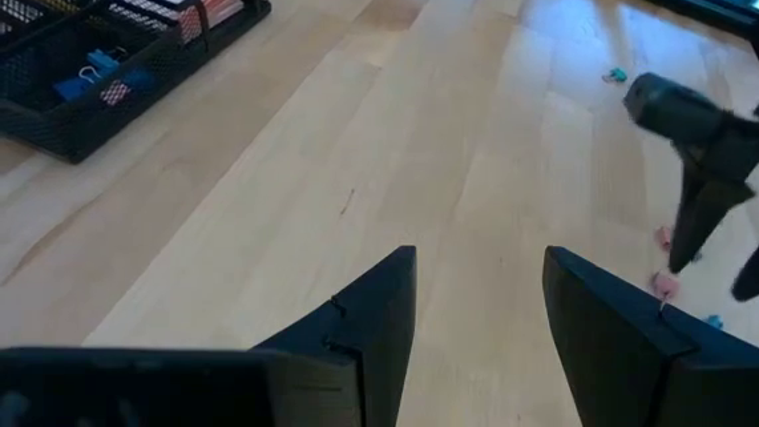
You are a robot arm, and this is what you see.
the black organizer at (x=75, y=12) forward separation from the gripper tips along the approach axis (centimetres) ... 18.1
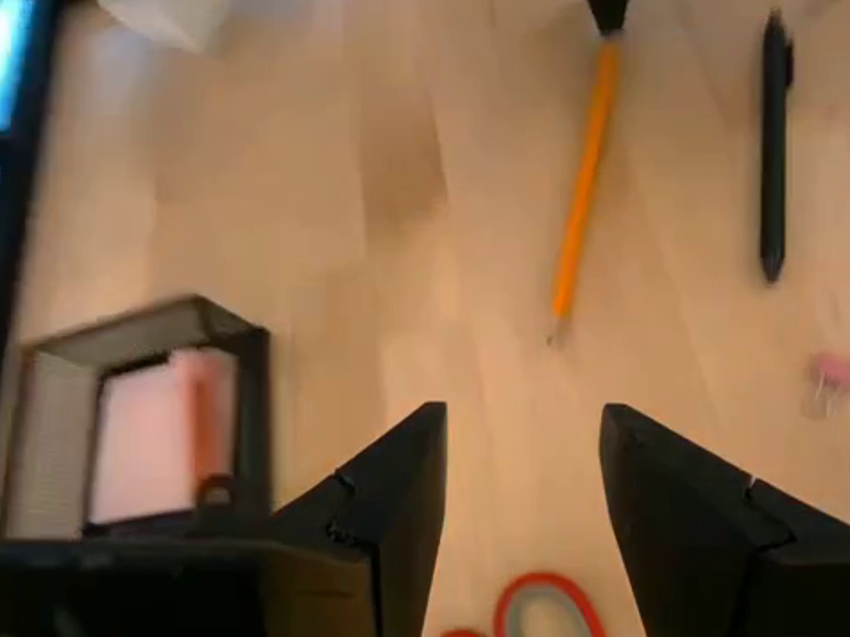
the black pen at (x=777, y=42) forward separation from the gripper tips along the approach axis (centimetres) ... 21.1
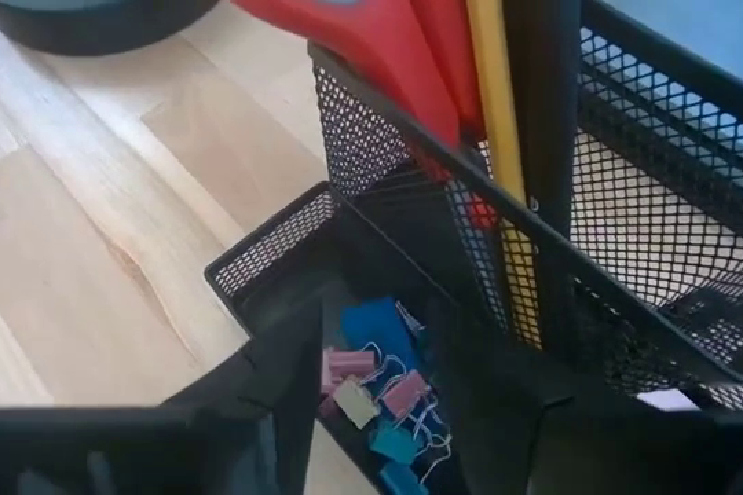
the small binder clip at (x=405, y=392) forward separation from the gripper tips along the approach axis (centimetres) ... 2.7
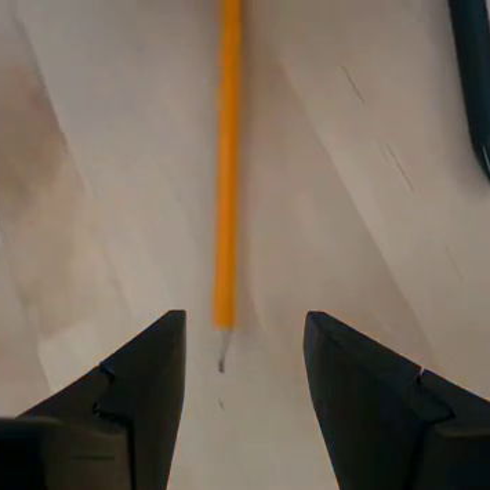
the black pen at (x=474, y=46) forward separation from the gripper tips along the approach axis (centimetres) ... 5.4
